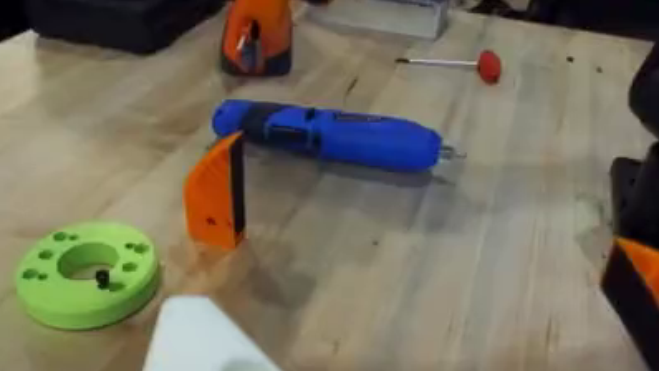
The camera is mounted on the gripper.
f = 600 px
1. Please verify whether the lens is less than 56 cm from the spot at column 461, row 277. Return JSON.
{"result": true}
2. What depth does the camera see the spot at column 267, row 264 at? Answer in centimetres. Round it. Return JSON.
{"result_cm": 43}
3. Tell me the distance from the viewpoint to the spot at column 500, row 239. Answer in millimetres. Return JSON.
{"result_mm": 468}
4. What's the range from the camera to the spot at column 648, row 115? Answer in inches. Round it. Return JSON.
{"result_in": 17}
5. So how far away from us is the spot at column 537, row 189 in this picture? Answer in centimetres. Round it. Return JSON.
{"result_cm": 53}
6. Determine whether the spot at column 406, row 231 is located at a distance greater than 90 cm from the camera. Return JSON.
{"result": false}
